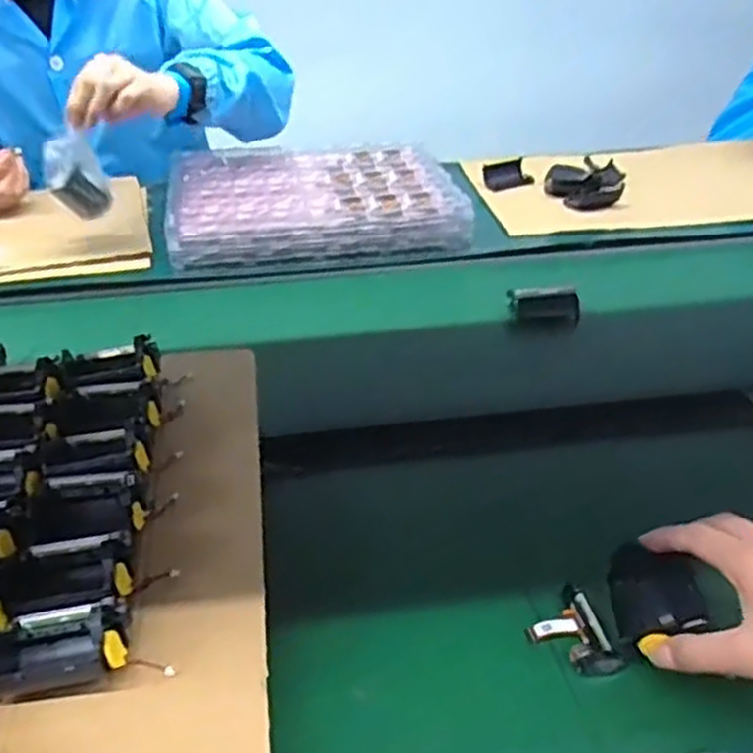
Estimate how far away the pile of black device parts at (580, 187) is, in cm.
116.3
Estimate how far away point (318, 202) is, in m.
1.065
